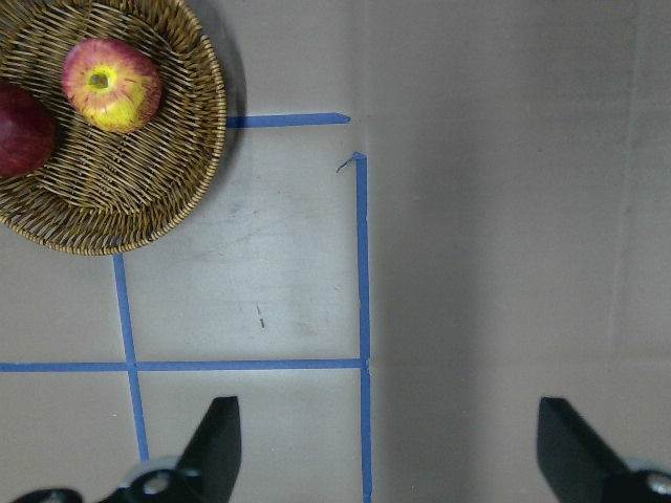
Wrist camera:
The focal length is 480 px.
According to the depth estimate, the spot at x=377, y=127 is 17.0 inches from the camera.
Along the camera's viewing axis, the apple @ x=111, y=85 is 14.4 inches out.
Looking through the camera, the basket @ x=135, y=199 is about 17.8 inches away.
